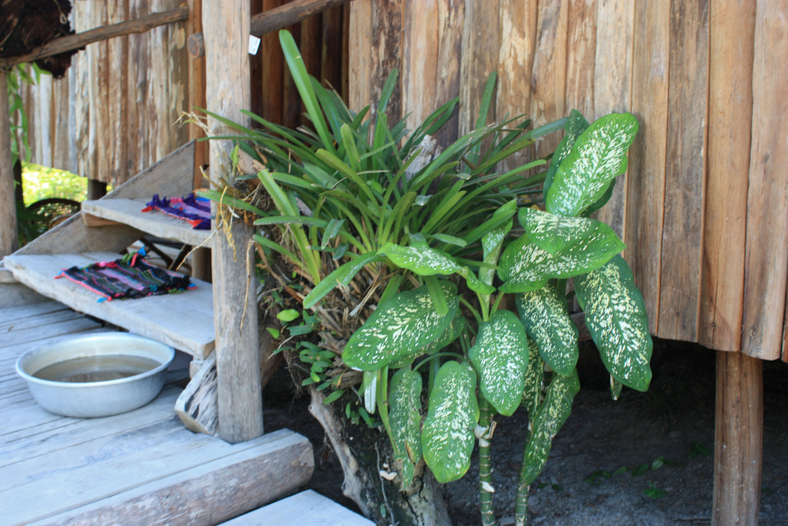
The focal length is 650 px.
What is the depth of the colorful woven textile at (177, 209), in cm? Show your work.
Edge pixels: (146, 204), (211, 226)
Real span ≈ 27.6 cm
Span in the image = √((211 - 146)² + (226 - 204)²) = 69 px
Distance = focal length × real span / span in the image = 650 × 27.6 / 69 = 260.0 cm
